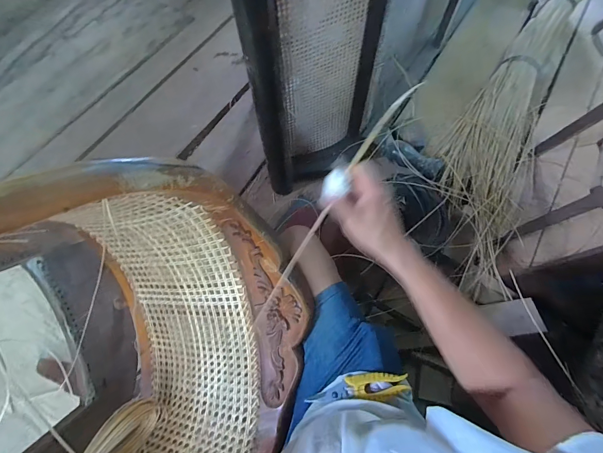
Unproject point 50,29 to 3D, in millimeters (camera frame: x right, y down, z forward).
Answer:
(-1163, -914, 1492)

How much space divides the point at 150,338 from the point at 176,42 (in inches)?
52.58

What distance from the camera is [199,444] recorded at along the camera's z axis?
596 millimetres

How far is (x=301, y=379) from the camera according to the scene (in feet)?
1.937

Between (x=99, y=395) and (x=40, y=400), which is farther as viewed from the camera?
(x=40, y=400)

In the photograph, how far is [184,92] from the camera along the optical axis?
134.3 centimetres

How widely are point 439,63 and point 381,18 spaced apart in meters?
0.743

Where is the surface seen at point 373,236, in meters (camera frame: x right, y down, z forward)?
(0.092, 0.013, 0.410)

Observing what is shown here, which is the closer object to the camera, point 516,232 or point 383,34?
point 383,34

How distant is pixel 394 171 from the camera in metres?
1.047

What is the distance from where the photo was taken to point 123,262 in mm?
618

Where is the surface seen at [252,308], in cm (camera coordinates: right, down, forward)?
(-9.0, 15.0, 59.0)

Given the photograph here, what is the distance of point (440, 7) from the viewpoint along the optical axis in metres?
1.258

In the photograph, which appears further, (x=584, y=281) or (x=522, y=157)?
(x=522, y=157)

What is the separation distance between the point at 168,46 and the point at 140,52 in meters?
0.123

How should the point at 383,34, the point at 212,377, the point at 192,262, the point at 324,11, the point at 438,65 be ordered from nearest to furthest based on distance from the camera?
1. the point at 192,262
2. the point at 212,377
3. the point at 324,11
4. the point at 383,34
5. the point at 438,65

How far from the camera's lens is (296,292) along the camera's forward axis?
1.817 feet

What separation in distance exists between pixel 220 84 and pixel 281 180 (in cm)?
69.1

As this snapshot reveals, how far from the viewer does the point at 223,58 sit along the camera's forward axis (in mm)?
1435

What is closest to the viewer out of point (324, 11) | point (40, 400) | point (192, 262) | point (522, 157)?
point (192, 262)

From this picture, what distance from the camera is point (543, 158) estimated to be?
119.4 centimetres

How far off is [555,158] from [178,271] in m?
1.357

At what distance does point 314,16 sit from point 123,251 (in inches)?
25.91
